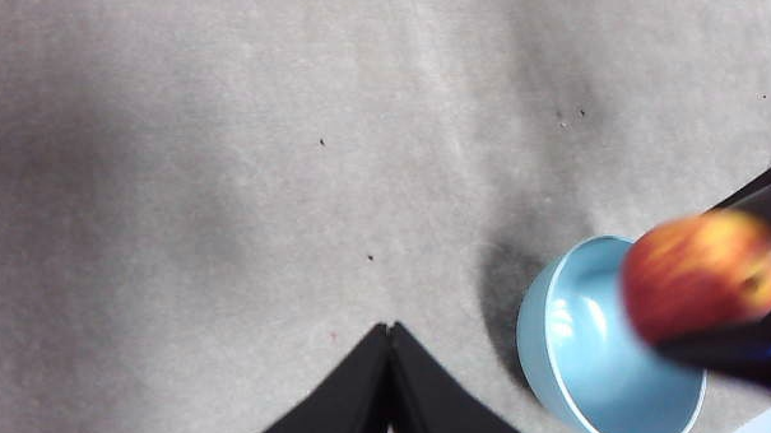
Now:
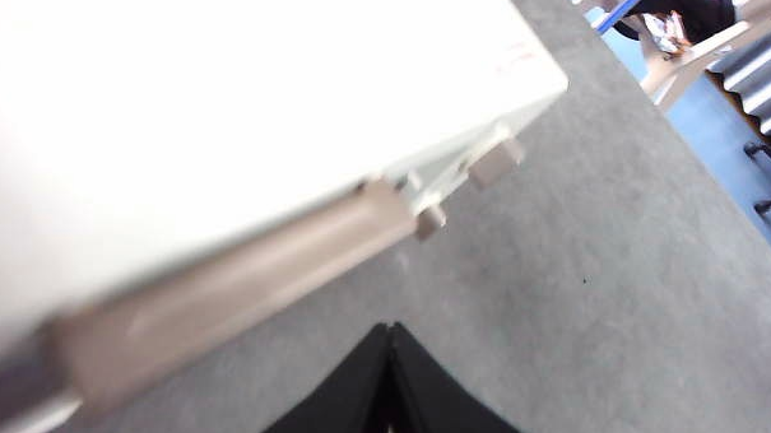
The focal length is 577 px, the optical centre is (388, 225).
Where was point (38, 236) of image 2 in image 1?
out of view
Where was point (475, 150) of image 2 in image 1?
out of view
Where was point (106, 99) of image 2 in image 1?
out of view
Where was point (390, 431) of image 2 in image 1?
on the gripper
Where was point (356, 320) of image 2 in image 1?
[555, 10]
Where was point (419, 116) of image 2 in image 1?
out of view
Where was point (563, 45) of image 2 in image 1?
out of view
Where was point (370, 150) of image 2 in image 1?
out of view
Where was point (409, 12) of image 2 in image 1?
out of view
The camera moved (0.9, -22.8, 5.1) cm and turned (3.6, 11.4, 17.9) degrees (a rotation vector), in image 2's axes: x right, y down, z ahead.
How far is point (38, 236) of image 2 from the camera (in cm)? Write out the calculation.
Same point in image 1: out of view, so can't triangulate
Depth by eye ≈ 14.9 cm
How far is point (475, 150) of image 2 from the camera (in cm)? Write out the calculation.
Same point in image 1: out of view, so can't triangulate
Depth by eye ≈ 31.6 cm
